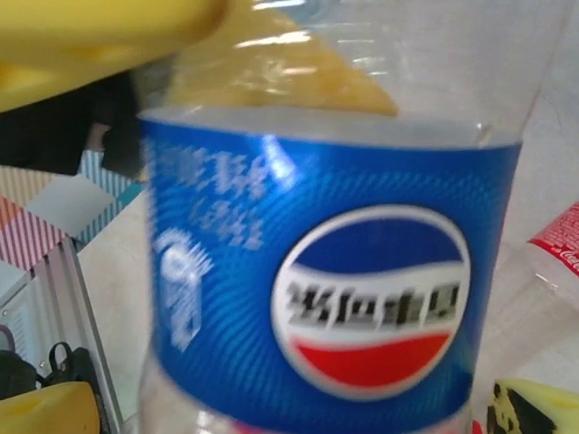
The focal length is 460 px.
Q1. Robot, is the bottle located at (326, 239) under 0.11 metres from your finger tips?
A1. yes

